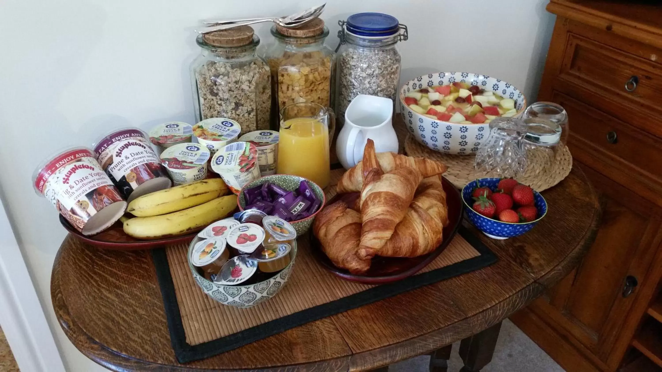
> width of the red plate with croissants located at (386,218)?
8.0 inches.
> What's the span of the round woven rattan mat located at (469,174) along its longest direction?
10.5 inches.
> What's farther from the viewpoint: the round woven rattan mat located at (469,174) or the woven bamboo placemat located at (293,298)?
The round woven rattan mat.
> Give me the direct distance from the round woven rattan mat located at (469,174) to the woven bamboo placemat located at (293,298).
15.6 inches.
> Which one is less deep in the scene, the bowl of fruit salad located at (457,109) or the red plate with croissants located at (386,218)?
The red plate with croissants.
